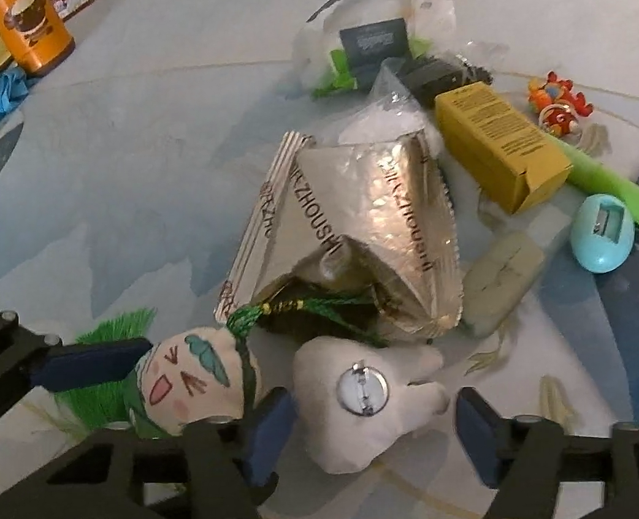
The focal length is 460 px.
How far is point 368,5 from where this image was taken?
259mm

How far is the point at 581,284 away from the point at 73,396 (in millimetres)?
256

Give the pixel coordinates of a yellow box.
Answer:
(501, 143)

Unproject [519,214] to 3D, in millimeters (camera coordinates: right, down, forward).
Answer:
(97, -23, 209)

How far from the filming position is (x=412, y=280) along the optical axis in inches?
6.43

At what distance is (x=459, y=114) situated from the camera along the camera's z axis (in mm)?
215

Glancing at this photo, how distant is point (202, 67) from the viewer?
362 mm

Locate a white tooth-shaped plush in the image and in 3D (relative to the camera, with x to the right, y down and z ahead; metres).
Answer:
(372, 407), at (0.016, 0.045, 0.134)

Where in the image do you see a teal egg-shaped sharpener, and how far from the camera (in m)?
[605, 232], 0.172 m

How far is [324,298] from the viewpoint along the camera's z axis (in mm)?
181

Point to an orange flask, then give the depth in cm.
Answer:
(26, 15), 41.2 cm

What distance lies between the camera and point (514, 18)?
31.8cm

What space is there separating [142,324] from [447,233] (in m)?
0.157

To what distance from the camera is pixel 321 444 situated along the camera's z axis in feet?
0.440

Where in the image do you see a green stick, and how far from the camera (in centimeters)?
[617, 186], 18.9 centimeters

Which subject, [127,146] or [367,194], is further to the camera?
[127,146]

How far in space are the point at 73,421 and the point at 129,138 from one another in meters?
0.214

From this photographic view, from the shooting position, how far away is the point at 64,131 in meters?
0.371

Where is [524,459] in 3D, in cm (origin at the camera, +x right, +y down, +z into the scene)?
(3.6, 3.6, 7.1)

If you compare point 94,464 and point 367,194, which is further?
point 367,194

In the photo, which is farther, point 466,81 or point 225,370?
point 466,81

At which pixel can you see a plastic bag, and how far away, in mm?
(378,27), 268 mm

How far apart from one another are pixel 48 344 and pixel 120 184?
0.533ft
